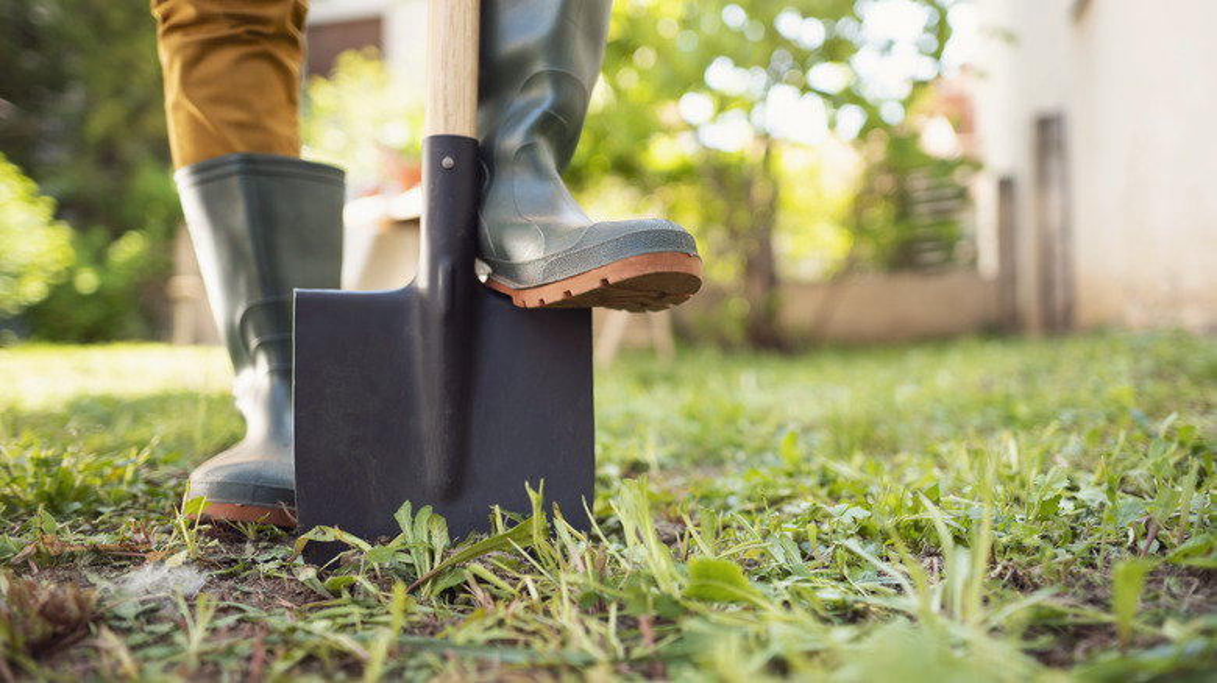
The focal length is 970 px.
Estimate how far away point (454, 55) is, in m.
0.836
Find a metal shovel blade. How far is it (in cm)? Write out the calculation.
Pixel: (437, 389)
Endpoints: (393, 535), (475, 142)
Size in the image = √((475 - 393)² + (535 - 142)²) = 401 px
Actual size ≈ 33.8 cm
Depth = focal length × actual size / size in the image = 970 × 33.8 / 401 = 81.8 cm
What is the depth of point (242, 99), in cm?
95.3
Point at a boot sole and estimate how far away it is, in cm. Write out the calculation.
Pixel: (617, 286)
Endpoints: (490, 287), (701, 275)
Size in the image = √((701 - 490)² + (287 - 275)²) = 211 px
Actual size ≈ 16.5 cm
Depth = focal length × actual size / size in the image = 970 × 16.5 / 211 = 75.9 cm
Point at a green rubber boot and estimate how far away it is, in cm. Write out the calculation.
Pixel: (253, 307)
Endpoints: (250, 520), (266, 155)
Size in the image = √((266 - 250)² + (520 - 155)²) = 365 px
Actual size ≈ 35.1 cm
Depth = focal length × actual size / size in the image = 970 × 35.1 / 365 = 93.3 cm
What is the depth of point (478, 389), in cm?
83.1
